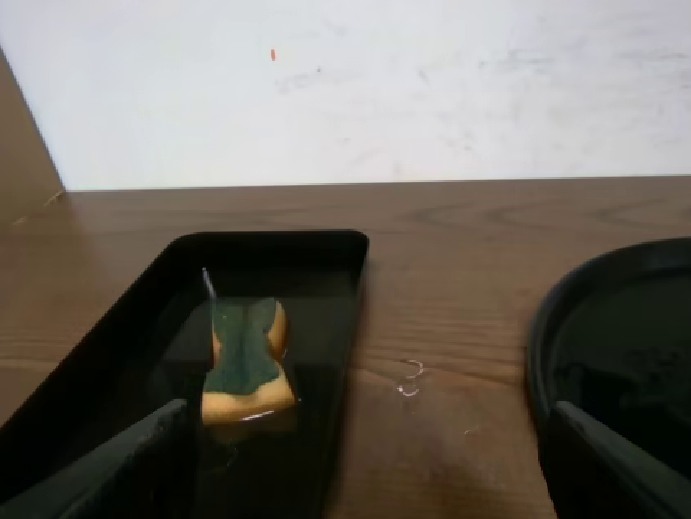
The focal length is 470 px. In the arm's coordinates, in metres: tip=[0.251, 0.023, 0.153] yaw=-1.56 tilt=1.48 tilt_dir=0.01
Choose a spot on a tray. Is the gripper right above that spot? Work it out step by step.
Tray: at (133, 369)
Where the gripper would land: below the picture
Offset right in the picture ≈ -0.189 m
Offset up in the picture ≈ 0.191 m
Picture right, in the arm's axes = (cos(yaw), sin(yaw)) = (cos(-1.56), sin(-1.56)) = (0.011, -1.000)
Picture up, in the arm's axes = (-sin(yaw), cos(yaw)) = (1.000, 0.011)
Move = offset right × picture right + offset up × picture up = -0.189 × (0.011, -1.000) + 0.191 × (1.000, 0.011) = (0.189, 0.191) m
Goal = tip + move = (0.251, 0.023) + (0.189, 0.191) = (0.440, 0.214) m
Distance to move = √(0.189² + 0.191²) = 0.269 m
Lined up (within 0.02 m)? 0.269 ≥ 0.02, so no
